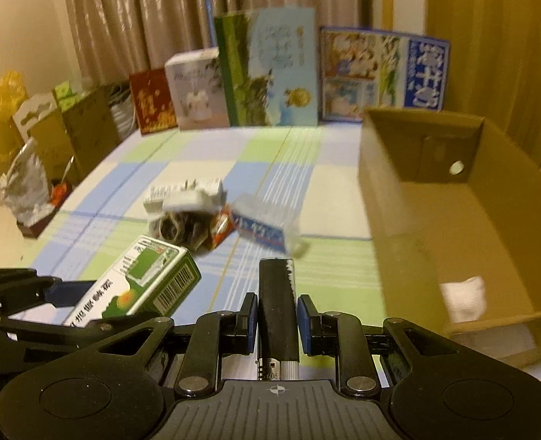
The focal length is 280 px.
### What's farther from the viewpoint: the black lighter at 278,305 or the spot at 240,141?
spot at 240,141

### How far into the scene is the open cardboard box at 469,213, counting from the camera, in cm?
36.9

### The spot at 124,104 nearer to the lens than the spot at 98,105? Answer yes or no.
No.

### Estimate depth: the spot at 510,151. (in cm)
28.3

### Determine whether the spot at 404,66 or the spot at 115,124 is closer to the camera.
spot at 404,66

